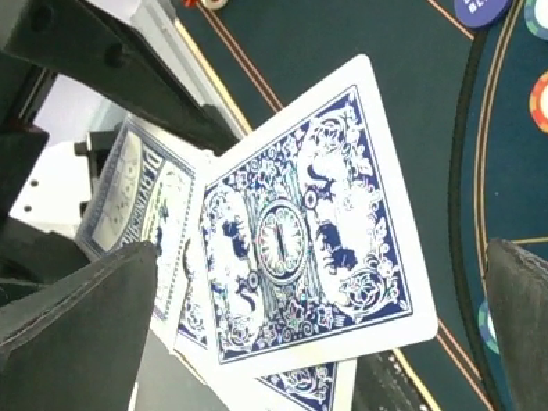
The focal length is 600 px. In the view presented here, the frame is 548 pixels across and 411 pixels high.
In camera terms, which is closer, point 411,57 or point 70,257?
point 70,257

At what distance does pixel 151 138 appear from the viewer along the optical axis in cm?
22.3

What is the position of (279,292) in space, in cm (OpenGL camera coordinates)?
(0.2, -2.2, -15.6)

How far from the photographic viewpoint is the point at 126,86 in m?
0.200

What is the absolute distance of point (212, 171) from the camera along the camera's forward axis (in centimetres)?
18.3

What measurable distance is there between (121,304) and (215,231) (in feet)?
0.186

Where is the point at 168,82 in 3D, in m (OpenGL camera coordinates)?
(-0.042, 0.049, -0.242)

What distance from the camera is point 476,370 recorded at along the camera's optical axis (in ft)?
1.251

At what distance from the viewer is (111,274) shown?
12.0cm

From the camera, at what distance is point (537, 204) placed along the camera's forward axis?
0.351 meters

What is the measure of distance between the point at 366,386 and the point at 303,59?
0.883ft

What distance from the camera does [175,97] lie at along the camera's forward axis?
214mm

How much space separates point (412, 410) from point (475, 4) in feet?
0.912

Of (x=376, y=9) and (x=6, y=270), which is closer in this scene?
(x=6, y=270)

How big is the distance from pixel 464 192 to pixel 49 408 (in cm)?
33.7

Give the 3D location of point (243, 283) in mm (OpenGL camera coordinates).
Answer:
(-8, -21, -168)

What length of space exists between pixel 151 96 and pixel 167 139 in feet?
0.051

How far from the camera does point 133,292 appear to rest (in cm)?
13.4

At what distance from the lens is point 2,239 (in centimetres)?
23.3

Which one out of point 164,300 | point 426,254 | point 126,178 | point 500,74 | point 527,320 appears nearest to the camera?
point 527,320

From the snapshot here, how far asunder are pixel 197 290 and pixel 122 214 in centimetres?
6.5

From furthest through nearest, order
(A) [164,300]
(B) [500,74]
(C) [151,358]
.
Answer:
(C) [151,358] > (B) [500,74] > (A) [164,300]

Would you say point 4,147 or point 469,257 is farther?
point 469,257
